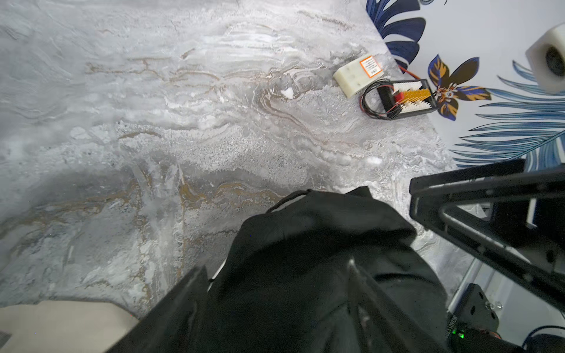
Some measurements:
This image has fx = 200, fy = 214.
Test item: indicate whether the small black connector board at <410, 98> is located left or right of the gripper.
right
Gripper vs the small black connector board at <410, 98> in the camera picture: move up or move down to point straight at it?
up
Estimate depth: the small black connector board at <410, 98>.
37 centimetres
